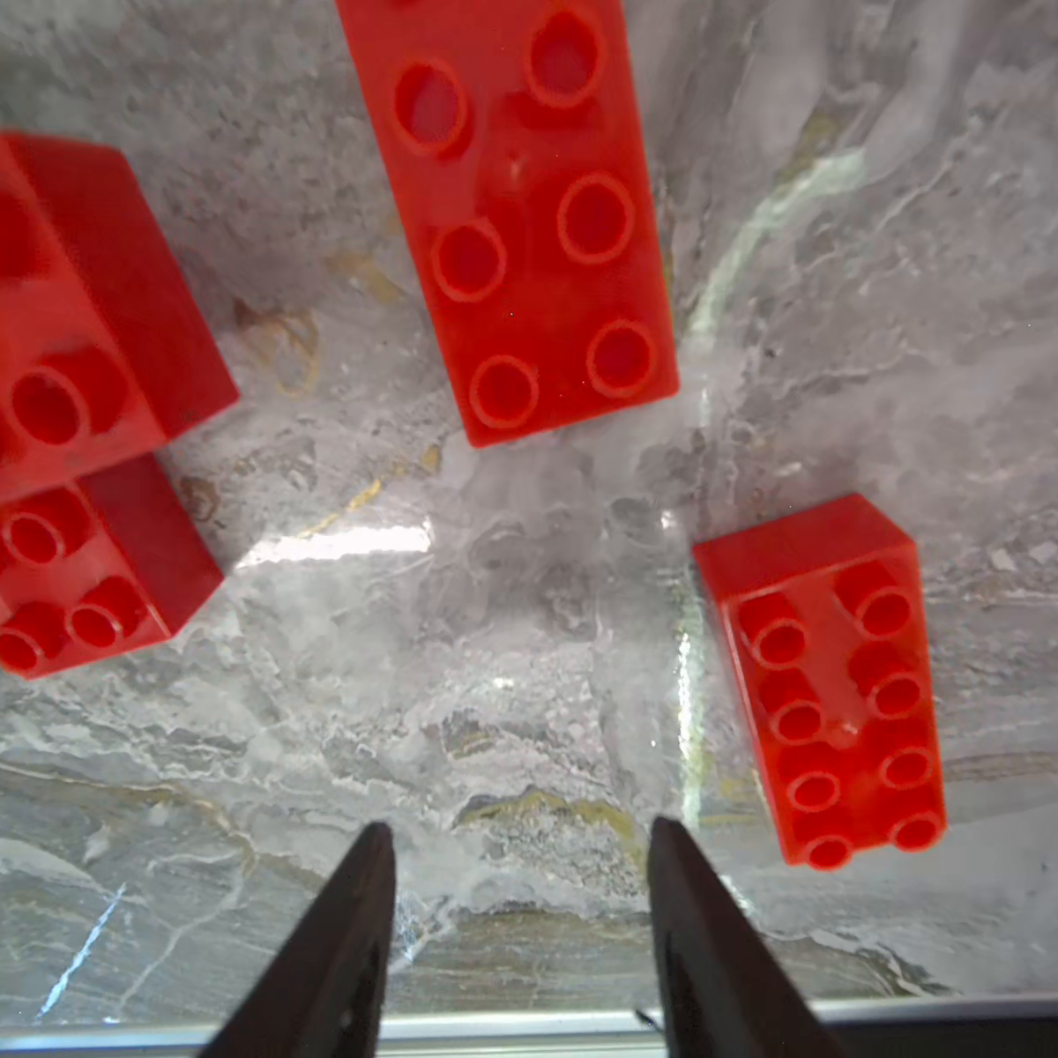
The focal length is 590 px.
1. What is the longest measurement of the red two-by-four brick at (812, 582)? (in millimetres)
Approximately 62 mm.
